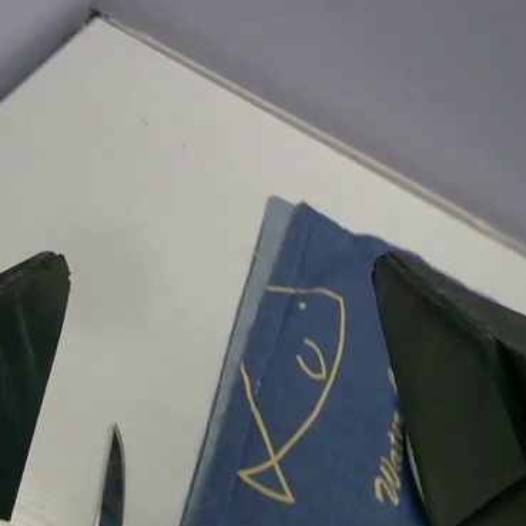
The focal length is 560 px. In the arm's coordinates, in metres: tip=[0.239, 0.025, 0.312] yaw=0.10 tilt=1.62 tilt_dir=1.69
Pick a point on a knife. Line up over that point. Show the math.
Knife: pixel (117, 496)
Spot straight below the gripper: (51, 522)
Error right in the image ≈ 0.040 m
Error up in the image ≈ 0.020 m
Image right, in the arm's axes = (cos(yaw), sin(yaw)) = (cos(0.10), sin(0.10)) = (0.995, 0.100)
Image up, in the arm's axes = (-sin(yaw), cos(yaw)) = (-0.100, 0.995)
Move = error right × image right + error up × image up = 0.040 × (0.995, 0.100) + 0.020 × (-0.100, 0.995) = (0.038, 0.024) m
New position = tip + move = (0.239, 0.025) + (0.038, 0.024) = (0.277, 0.049) m
Distance to move = √(0.038² + 0.024²) = 0.045 m
Lined up before moving (within 0.02 m)? 0.045 ≥ 0.02, so no
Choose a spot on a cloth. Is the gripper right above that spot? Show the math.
Cloth: pixel (307, 461)
Spot straight below the gripper: (51, 522)
Error right in the image ≈ 0.189 m
Error up in the image ≈ 0.059 m
Image right, in the arm's axes = (cos(yaw), sin(yaw)) = (cos(0.10), sin(0.10)) = (0.995, 0.100)
Image up, in the arm's axes = (-sin(yaw), cos(yaw)) = (-0.100, 0.995)
Move = error right × image right + error up × image up = 0.189 × (0.995, 0.100) + 0.059 × (-0.100, 0.995) = (0.182, 0.078) m
New position = tip + move = (0.239, 0.025) + (0.182, 0.078) = (0.421, 0.103) m
Distance to move = √(0.182² + 0.078²) = 0.198 m
Lined up (within 0.02 m)? 0.198 ≥ 0.02, so no
